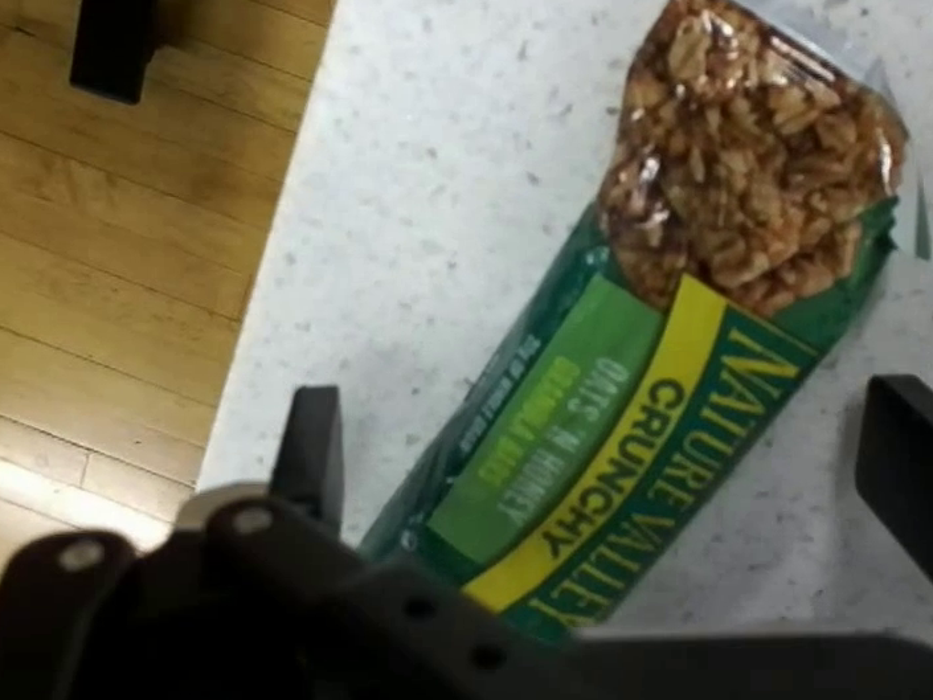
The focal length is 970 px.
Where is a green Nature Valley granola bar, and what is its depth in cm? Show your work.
Pixel: (708, 282)
Edge pixels: (546, 272), (783, 405)
Size in the image = sqrt((783 - 546)^2 + (405 - 272)^2) = 272 px
Actual size ≈ 4.1 cm
Distance = focal length * actual size / size in the image = 970 * 4.1 / 272 = 14.6 cm
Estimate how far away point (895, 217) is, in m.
0.157
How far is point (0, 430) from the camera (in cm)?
121.7
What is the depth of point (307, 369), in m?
0.180
